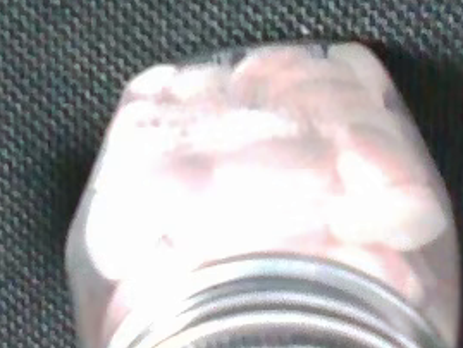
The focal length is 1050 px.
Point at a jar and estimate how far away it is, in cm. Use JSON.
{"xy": [262, 262], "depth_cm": 9.1}
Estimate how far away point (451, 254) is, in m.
0.11
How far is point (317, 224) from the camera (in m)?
0.10
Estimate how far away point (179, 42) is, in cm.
16.1
